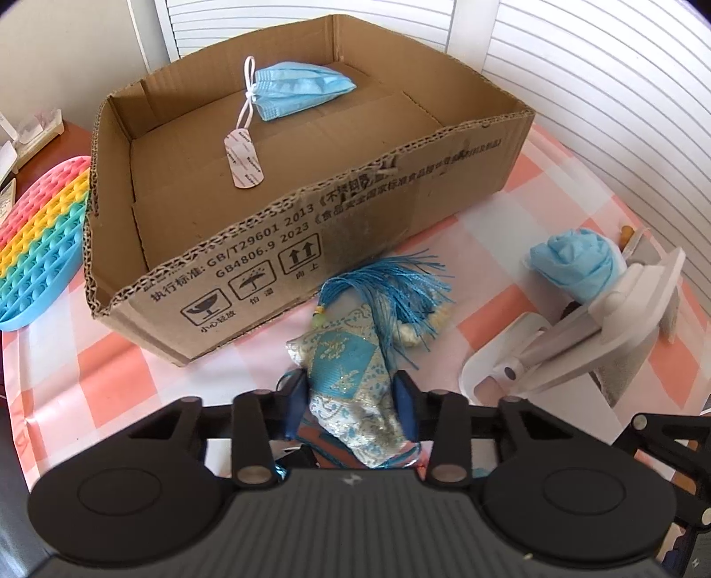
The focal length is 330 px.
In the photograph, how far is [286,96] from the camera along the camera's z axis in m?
0.229

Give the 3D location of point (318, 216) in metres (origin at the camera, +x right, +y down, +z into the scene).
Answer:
(-0.013, -0.034, 0.133)

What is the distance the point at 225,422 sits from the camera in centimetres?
9.1

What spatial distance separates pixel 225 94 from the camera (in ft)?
0.893

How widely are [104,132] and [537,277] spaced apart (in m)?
0.333

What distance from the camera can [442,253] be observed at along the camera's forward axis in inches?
8.05

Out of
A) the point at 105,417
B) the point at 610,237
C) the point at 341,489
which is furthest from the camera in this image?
the point at 610,237

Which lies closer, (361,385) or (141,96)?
(361,385)

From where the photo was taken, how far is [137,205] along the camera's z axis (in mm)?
199

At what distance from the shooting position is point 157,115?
0.243 meters

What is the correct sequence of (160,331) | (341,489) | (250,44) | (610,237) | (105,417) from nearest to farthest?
(341,489) → (160,331) → (105,417) → (610,237) → (250,44)

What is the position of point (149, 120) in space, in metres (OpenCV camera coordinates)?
(-0.194, -0.173, 0.242)

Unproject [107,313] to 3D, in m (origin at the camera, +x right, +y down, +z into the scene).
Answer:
(-0.090, 0.005, 0.099)

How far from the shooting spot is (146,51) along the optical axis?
0.553 m

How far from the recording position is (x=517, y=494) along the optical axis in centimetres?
4.8

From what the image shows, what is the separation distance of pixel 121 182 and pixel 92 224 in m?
0.093

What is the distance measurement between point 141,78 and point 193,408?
298 mm

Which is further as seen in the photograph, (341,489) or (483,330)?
(483,330)

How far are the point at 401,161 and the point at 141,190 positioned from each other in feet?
0.665

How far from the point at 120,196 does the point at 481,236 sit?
24.9 centimetres

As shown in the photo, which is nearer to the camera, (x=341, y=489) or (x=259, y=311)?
(x=341, y=489)

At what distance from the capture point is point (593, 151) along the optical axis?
0.312 meters

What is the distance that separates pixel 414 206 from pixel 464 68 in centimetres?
12.4
